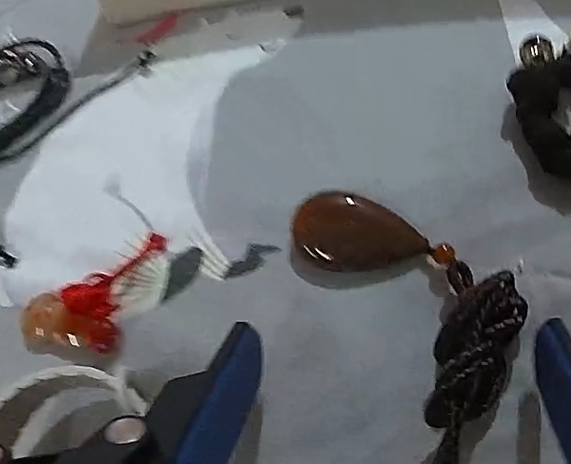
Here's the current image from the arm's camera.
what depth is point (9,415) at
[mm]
120 mm
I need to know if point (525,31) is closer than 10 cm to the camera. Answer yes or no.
no
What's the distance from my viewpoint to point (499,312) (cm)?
11.2 cm
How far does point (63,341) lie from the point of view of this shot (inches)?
6.1 in
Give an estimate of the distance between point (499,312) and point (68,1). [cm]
27.6 cm
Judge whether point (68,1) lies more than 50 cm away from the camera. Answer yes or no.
no
